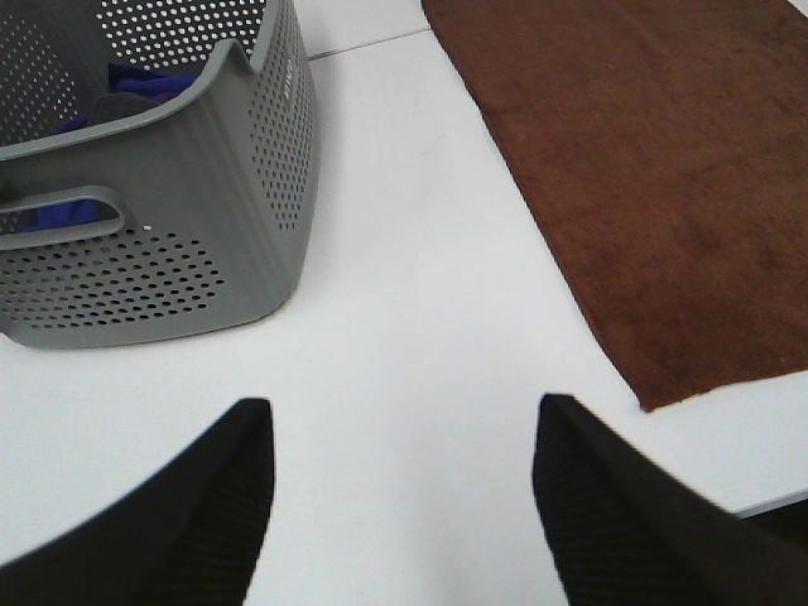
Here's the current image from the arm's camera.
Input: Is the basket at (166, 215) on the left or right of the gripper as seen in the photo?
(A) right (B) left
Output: B
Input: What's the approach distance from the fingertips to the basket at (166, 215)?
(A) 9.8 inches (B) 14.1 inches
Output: A
